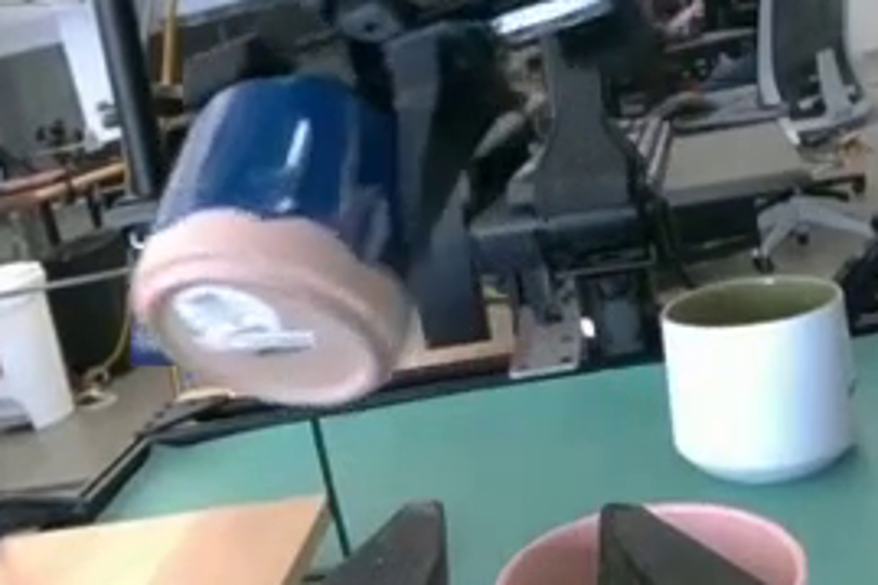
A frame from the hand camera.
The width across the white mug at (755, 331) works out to 9.5 cm.
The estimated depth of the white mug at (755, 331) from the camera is 53.7 cm.
